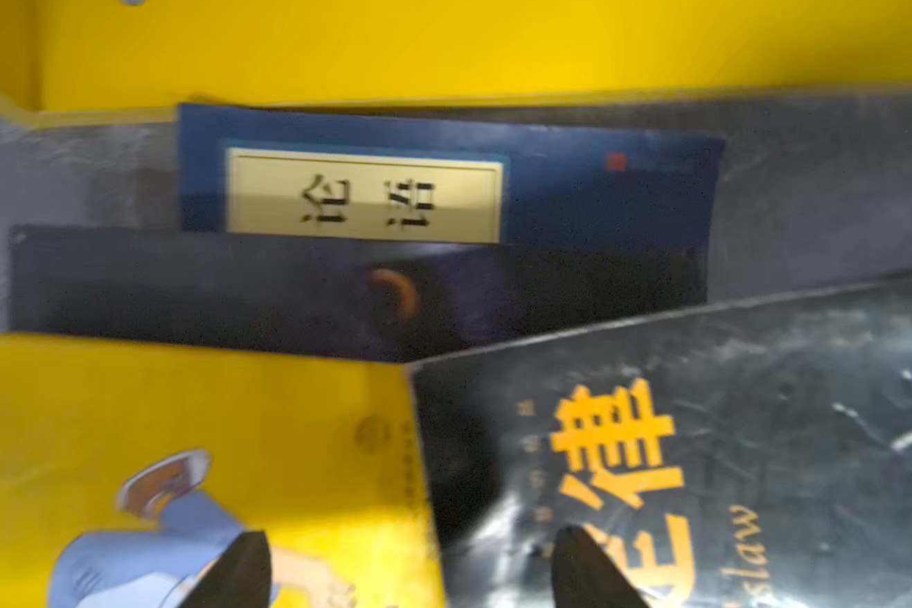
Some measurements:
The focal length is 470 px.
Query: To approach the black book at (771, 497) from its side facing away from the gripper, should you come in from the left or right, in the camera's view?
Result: Right
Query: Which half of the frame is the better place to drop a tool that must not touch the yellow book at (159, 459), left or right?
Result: Right
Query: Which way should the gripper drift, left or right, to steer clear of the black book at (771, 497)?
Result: Left
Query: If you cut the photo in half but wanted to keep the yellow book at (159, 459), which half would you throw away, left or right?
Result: Right
